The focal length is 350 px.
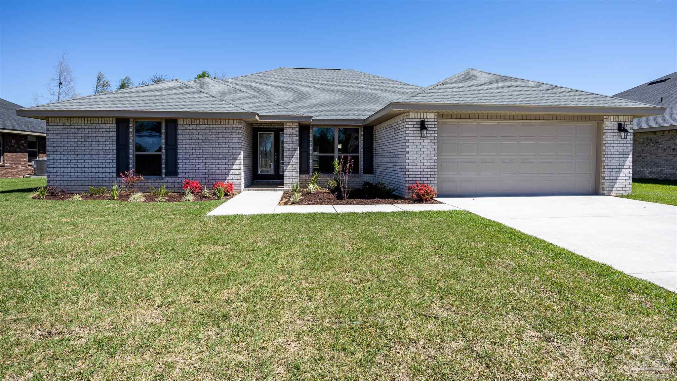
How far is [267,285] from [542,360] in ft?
8.35

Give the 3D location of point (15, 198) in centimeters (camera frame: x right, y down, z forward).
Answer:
(-956, 25, 1038)

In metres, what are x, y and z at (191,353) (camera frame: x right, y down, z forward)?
(-1.04, 1.15, 2.48)

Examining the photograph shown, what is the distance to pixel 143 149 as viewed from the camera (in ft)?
41.1

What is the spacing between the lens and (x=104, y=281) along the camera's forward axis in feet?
12.5

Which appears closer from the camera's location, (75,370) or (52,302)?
(75,370)

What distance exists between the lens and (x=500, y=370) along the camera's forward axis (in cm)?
229

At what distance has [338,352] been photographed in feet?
8.23

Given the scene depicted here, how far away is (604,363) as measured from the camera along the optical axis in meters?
2.35

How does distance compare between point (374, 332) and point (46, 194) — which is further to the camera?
point (46, 194)

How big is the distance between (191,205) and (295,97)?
8.88 metres

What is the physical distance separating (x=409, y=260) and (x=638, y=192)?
42.1 feet

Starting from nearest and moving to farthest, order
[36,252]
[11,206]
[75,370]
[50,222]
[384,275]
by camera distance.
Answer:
[75,370] → [384,275] → [36,252] → [50,222] → [11,206]

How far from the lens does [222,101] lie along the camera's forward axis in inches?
512

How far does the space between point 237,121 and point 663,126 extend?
20.5m

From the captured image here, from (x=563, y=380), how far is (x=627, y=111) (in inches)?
488

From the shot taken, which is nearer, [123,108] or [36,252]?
[36,252]

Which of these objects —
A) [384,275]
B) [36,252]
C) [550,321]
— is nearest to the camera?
[550,321]

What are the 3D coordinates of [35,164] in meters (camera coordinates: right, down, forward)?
(-18.85, -1.61, 21.83)

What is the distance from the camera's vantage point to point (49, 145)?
1203 centimetres

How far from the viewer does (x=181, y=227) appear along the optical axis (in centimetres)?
660

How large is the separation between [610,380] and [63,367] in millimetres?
3498

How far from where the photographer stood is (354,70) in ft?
66.6
